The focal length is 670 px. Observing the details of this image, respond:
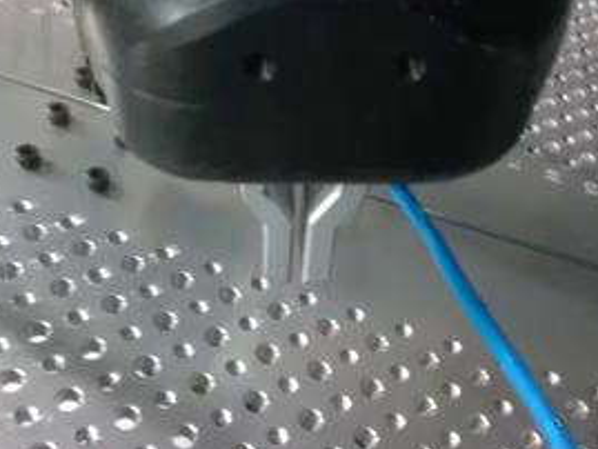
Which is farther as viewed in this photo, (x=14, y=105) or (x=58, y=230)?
(x=14, y=105)

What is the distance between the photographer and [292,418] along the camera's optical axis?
0.776 feet

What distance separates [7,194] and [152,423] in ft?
0.374

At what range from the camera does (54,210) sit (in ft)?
0.878

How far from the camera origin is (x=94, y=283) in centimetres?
25.1

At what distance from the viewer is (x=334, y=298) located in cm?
27.5

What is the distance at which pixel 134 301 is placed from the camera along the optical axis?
0.250 meters

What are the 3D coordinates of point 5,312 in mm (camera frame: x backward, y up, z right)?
(-234, -31, -104)

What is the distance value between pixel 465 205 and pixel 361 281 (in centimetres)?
7.9

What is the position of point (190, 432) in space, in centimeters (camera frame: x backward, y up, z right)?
(-22.4, -7.0, -3.6)

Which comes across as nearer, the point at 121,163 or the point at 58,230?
the point at 58,230

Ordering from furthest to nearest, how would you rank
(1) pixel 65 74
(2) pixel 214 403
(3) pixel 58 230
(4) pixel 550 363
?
(1) pixel 65 74, (4) pixel 550 363, (3) pixel 58 230, (2) pixel 214 403

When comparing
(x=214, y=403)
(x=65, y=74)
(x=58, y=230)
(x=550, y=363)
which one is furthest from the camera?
(x=65, y=74)

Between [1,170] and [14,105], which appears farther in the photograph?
[14,105]

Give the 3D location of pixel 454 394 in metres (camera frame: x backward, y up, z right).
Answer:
(-0.261, -0.064, 0.058)

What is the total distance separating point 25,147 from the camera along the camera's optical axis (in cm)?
27.9

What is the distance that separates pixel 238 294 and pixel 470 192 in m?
0.137

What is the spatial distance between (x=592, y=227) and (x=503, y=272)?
66 millimetres

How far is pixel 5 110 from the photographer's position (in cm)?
29.6

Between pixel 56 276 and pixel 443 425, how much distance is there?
0.501 ft

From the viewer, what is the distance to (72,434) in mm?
213

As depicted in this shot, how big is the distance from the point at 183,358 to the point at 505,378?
0.126 meters

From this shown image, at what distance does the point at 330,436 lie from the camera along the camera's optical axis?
0.236 metres
